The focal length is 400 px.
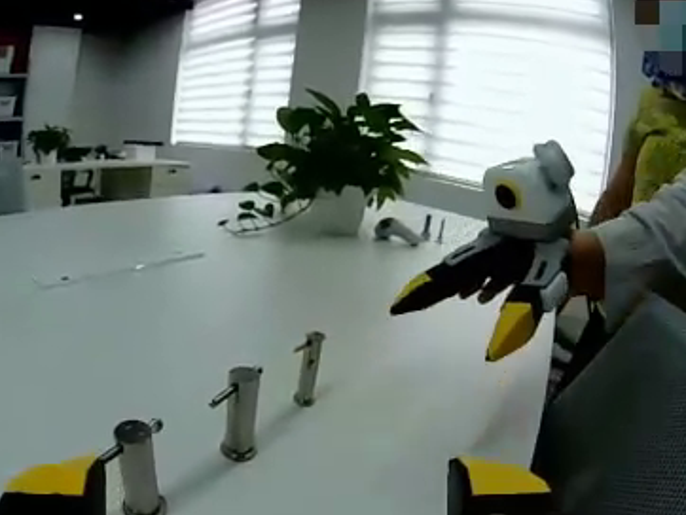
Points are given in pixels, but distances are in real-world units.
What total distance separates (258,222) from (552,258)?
79.9cm

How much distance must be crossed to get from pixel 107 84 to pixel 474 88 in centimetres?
473.7

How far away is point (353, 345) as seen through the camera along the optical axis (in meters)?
0.43

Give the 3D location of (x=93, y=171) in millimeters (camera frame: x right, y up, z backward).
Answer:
(-2589, 980, -3583)

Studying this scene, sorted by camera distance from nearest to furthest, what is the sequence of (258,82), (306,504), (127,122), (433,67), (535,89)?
(306,504)
(535,89)
(433,67)
(258,82)
(127,122)

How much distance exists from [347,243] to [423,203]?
176.3 cm

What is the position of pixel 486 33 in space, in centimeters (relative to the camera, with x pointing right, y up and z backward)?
(99.3, 145.9, -221.4)

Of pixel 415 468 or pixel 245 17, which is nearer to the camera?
pixel 415 468

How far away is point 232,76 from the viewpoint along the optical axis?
3455 millimetres

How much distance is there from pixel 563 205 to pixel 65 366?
45.8 centimetres

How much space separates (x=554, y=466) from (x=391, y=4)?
3.02 metres

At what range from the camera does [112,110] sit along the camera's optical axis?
15.021 ft

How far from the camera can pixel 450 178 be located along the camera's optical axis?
249.2 cm

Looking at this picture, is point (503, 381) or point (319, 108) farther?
point (319, 108)

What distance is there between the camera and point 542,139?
2.15m

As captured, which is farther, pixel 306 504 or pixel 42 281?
pixel 42 281

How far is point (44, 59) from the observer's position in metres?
3.58

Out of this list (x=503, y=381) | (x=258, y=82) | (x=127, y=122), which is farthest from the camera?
(x=127, y=122)

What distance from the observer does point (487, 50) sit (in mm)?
2231

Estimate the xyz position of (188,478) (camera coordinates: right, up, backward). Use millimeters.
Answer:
(-92, -138, -208)

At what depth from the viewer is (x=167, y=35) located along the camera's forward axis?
387.7 centimetres

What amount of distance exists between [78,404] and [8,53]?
5.30 meters

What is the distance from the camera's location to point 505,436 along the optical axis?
306mm
